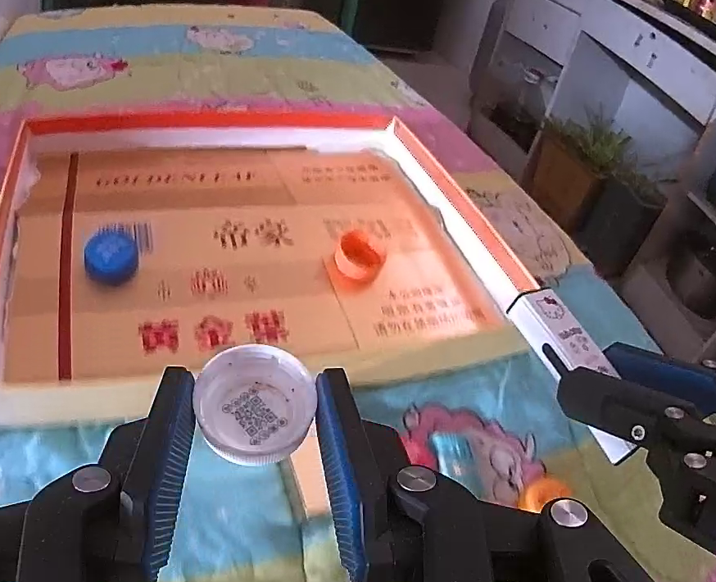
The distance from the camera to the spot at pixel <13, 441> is 17.2 centimeters.
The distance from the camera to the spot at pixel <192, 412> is 10.8 centimeters.
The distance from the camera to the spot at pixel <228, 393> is 11.5 centimeters.
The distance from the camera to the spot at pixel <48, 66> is 42.0 centimeters.
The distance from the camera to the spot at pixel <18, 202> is 25.8 centimeters.
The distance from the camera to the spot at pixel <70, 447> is 18.0 centimeters.
